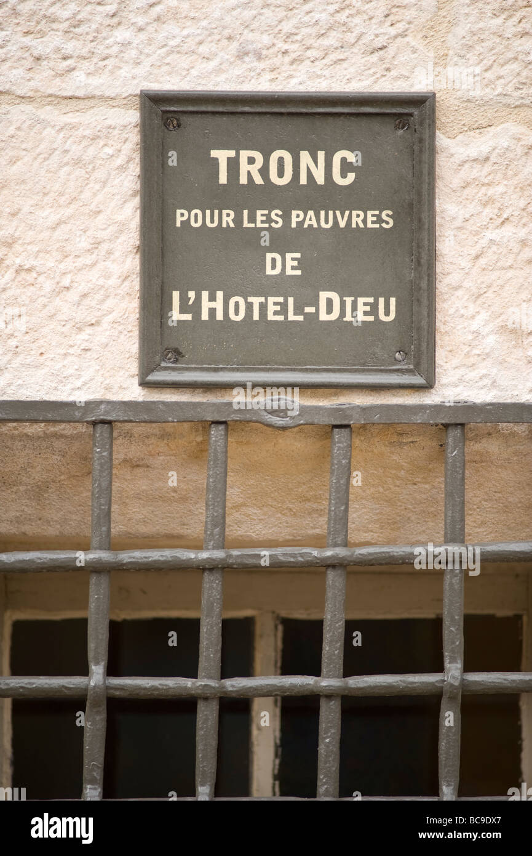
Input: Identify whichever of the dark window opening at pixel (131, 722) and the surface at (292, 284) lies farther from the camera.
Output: The dark window opening at pixel (131, 722)
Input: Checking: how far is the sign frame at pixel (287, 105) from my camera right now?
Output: About 776 mm
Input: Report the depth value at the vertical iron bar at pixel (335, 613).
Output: About 759 mm
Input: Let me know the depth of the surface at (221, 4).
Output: About 776 mm
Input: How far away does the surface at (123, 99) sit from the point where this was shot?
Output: About 781 mm
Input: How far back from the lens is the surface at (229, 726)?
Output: About 966 mm
